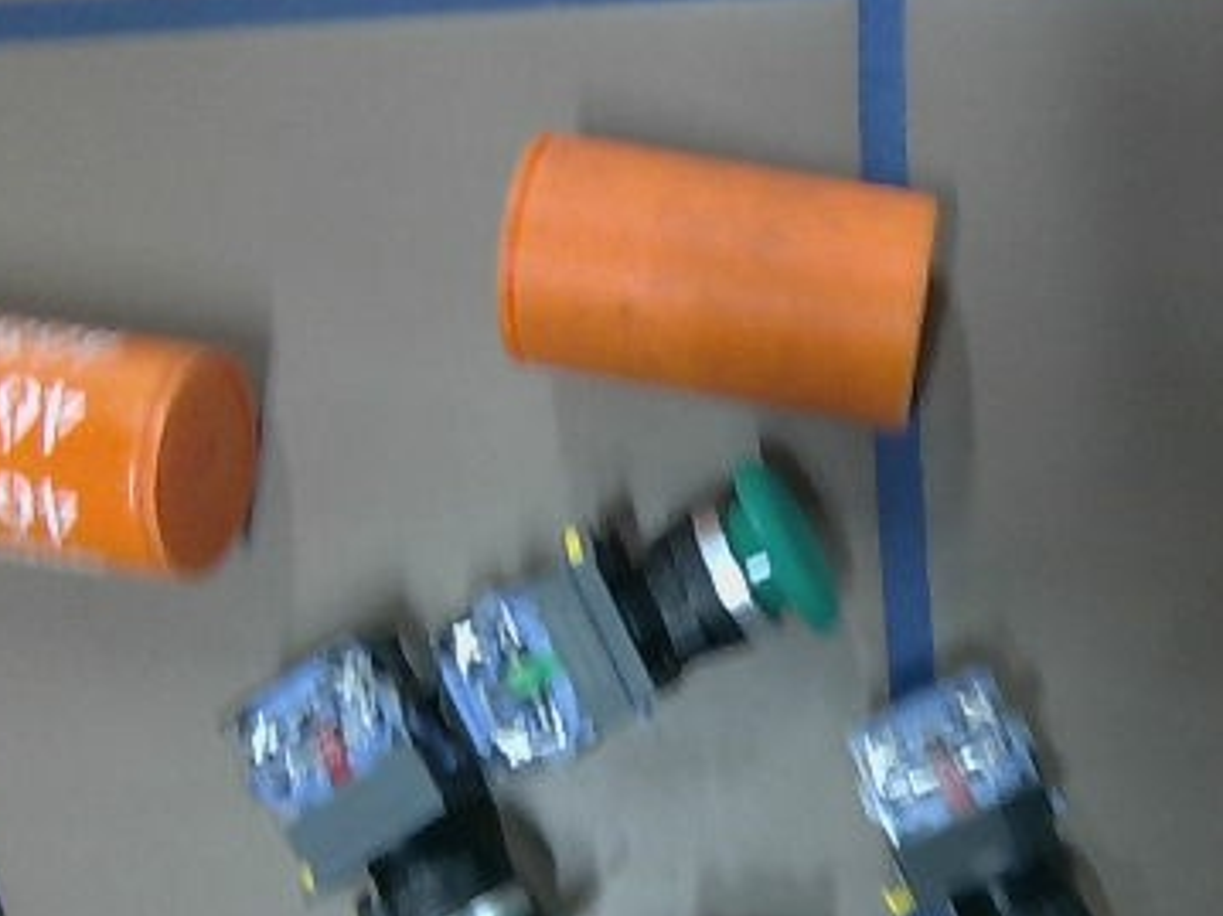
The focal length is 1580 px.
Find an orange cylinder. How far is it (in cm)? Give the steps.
Pixel: (676, 270)
Opposite edges: (502, 242), (922, 312)
Apparent size = √((922 - 502)² + (312 - 242)²) = 426 px
Actual size ≈ 8.1 cm
Distance from the camera = focal length · actual size / apparent size = 1580 · 8.1 / 426 = 30.0 cm
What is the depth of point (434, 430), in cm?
34.6
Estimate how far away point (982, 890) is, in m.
0.316
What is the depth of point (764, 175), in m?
0.310
